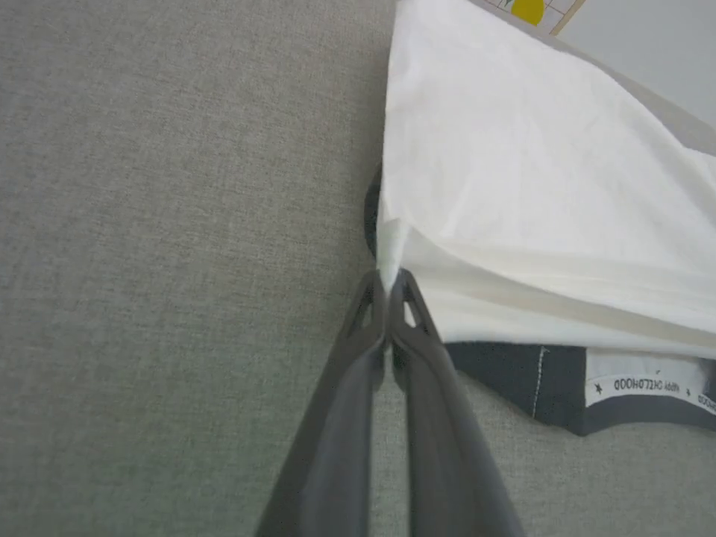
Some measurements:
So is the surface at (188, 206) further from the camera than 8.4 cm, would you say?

yes

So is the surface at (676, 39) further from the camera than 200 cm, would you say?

no

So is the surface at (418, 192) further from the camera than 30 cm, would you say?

no

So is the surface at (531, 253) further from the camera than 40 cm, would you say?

no

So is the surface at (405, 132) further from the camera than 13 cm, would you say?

yes

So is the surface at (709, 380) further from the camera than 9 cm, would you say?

yes

